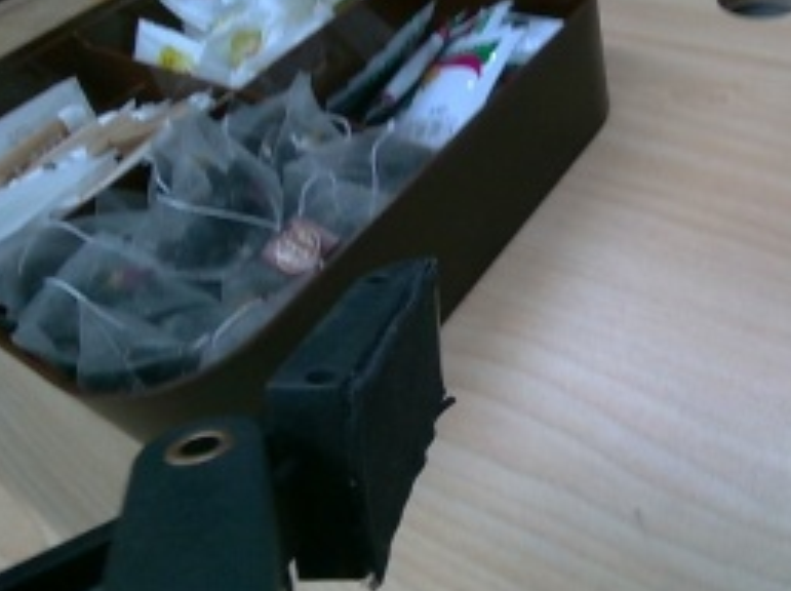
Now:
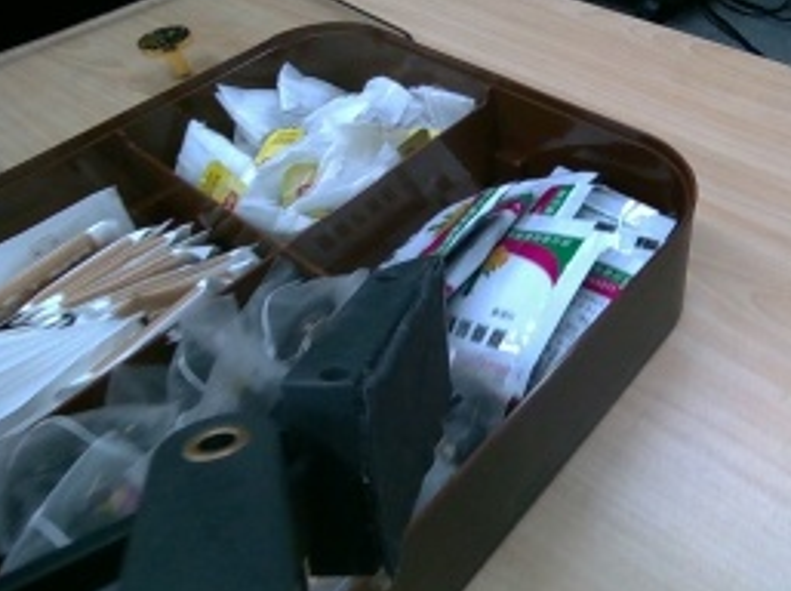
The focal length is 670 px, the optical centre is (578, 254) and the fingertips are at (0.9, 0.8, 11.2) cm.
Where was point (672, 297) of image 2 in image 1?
[591, 87]
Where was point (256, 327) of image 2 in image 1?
[221, 143]
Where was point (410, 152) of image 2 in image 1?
[343, 8]
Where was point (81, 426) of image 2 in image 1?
[78, 229]
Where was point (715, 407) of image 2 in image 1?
[644, 176]
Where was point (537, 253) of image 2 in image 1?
[464, 61]
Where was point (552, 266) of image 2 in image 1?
[476, 65]
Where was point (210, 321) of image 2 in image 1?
[178, 142]
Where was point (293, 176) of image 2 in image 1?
[240, 45]
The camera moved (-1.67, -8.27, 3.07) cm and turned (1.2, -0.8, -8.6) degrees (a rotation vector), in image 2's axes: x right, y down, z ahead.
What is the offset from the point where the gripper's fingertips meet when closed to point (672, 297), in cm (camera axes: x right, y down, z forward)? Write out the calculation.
Same point in image 1: (591, 87)
Lens distortion: small
Corrected for the turn = (591, 87) rotated by (-1.2, 0.8, 8.6) degrees = (624, 106)
Shift in y = 106 - 297 = -191 px
Pixels from centre = 106 - 254 = -148 px
Depth = (focal length × move down - pixels from centre × move ahead) / shift = (670 × (-8.27) - (-148) × 3.07) / (-191) = (-5540.9 - (-454.36)) / (-191) = -5086.54 / (-191) = 26.6 cm
Right of the camera = (x - centre x) × depth / focal length = (672 - 578) × 26.6 / 670 = 3.7 cm
Down from the camera = (y - centre y) × depth / focal length = (297 - 254) × 26.6 / 670 = 1.7 cm
Offset = (right, down, depth) - fingertips = (3.7, 1.7, 26.6) - (0.9, 0.8, 11.2) = (2.8, 0.9, 15.4) cm
Would the fingertips close on that exact spot? no
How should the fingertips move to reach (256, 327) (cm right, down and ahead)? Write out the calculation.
Same point in image 1: (221, 143)
Lens distortion: small
Corrected for the turn = (221, 143) rotated by (-1.2, 0.8, 8.6) degrees = (254, 107)
Shift in y = 107 - 327 = -220 px
Pixels from centre = 107 - 254 = -147 px
Depth = (focal length × move down - pixels from centre × move ahead) / shift = (670 × (-8.27) - (-147) × 3.07) / (-220) = (-5540.9 - (-451.29)) / (-220) = -5089.61 / (-220) = 23.1 cm
Right of the camera = (x - centre x) × depth / focal length = (256 - 578) × 23.1 / 670 = -11.1 cm
Down from the camera = (y - centre y) × depth / focal length = (327 - 254) × 23.1 / 670 = 2.5 cm
Offset = (right, down, depth) - fingertips = (-11.1, 2.5, 23.1) - (0.9, 0.8, 11.2) = (-12.0, 1.7, 11.9) cm
Would the fingertips close on that exact spot? no
